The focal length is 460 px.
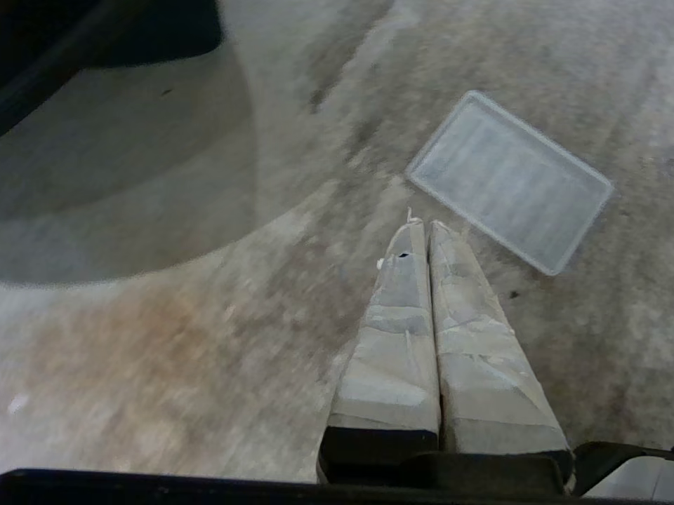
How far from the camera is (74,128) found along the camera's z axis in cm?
72.3

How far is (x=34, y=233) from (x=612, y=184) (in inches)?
33.78

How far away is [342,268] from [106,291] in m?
0.329

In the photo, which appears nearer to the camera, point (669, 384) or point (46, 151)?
point (669, 384)

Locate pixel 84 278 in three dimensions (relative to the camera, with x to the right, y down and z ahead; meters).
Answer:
(-0.348, 0.036, 0.666)

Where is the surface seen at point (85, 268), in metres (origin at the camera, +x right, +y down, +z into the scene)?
(-0.349, 0.024, 0.670)

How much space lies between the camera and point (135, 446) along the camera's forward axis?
1.997ft

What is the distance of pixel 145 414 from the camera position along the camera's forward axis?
2.027 ft

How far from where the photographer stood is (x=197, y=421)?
612 millimetres

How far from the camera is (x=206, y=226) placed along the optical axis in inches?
26.64

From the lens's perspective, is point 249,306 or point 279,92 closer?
point 249,306

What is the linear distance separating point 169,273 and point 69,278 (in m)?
0.136

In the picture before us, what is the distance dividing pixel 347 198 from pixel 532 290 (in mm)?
301

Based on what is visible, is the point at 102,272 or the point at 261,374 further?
the point at 102,272

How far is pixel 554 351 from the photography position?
0.611m

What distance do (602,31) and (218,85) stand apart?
646 millimetres

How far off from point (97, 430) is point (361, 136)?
545mm

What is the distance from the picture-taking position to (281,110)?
0.718 m

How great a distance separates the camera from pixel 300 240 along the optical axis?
0.665 m

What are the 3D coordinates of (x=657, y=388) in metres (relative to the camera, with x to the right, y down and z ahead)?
(0.452, 0.192, 0.591)

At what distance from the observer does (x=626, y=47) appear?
0.725 metres
